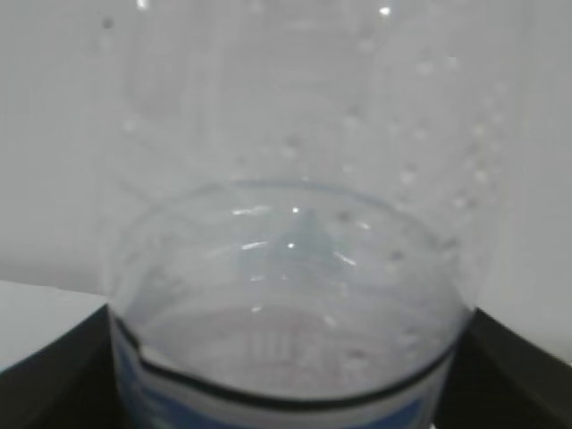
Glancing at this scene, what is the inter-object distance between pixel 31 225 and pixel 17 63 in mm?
93

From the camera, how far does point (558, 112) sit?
19.4 centimetres

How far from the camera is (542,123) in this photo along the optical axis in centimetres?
19.7

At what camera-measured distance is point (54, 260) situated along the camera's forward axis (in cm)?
26.5

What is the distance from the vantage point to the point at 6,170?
24.1 centimetres

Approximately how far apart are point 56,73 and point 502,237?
23.6 cm

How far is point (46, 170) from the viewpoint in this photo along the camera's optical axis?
239 mm

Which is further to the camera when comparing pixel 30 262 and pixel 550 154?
pixel 30 262

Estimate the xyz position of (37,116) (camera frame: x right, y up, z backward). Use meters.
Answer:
(-0.128, 0.042, -0.226)

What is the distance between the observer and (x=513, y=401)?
70mm

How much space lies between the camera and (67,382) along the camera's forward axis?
70 millimetres

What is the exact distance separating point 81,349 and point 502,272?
0.21 m

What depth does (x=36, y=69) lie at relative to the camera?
0.704ft

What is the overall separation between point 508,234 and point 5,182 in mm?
269

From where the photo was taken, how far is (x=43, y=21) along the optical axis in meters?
0.20

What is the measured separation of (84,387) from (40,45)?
0.626ft

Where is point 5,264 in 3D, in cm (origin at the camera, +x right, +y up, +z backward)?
(-17.1, -4.1, -26.9)

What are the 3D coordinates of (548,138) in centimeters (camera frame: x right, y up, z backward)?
(11.7, 2.7, -19.9)

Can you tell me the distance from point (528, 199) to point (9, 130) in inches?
10.40
